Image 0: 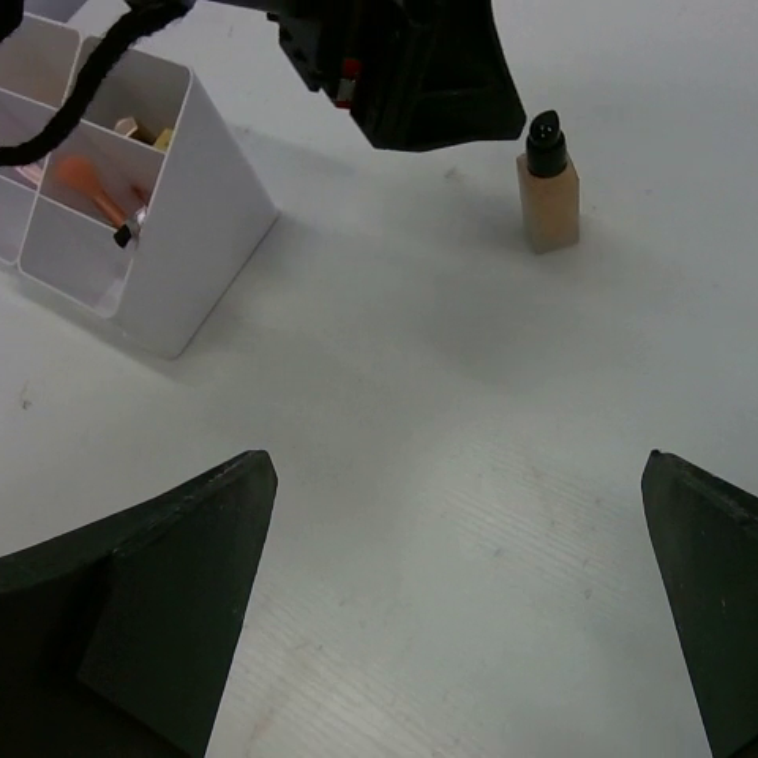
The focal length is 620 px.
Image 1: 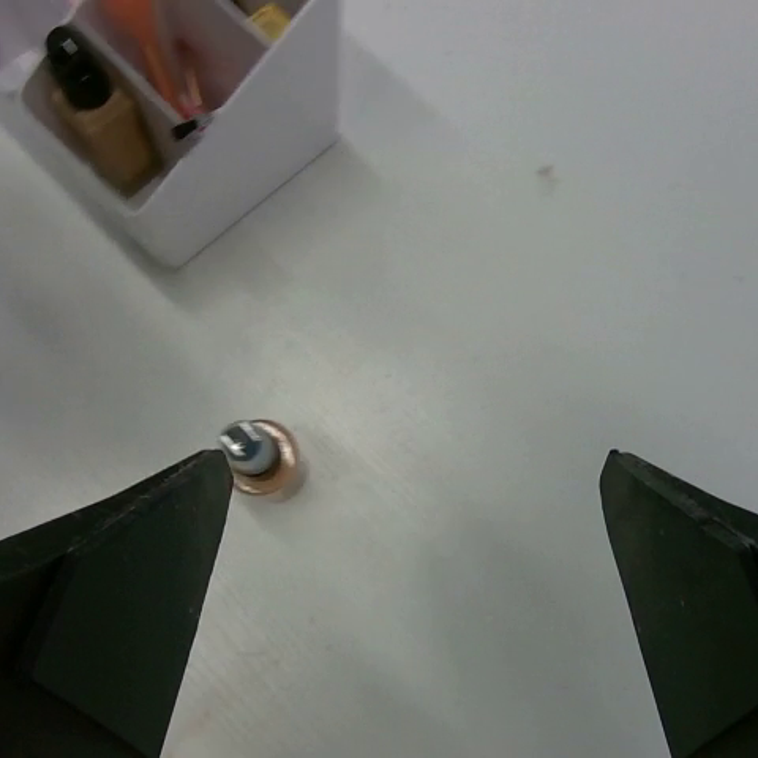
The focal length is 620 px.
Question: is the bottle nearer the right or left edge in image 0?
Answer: Right.

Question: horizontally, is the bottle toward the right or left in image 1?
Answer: Left.

